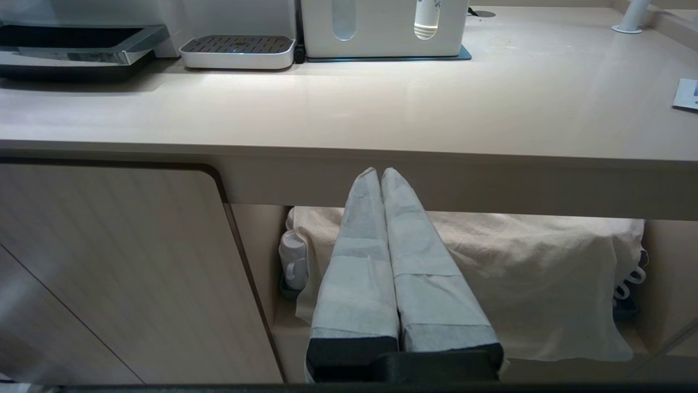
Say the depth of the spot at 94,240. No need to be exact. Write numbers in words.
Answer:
twenty-two inches
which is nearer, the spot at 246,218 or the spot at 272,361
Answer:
the spot at 246,218
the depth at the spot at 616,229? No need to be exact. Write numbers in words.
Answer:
twenty-seven inches
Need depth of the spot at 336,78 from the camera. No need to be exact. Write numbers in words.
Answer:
twenty-three inches
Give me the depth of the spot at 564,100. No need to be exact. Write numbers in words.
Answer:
twenty inches
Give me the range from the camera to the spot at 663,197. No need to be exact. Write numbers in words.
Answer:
seventeen inches
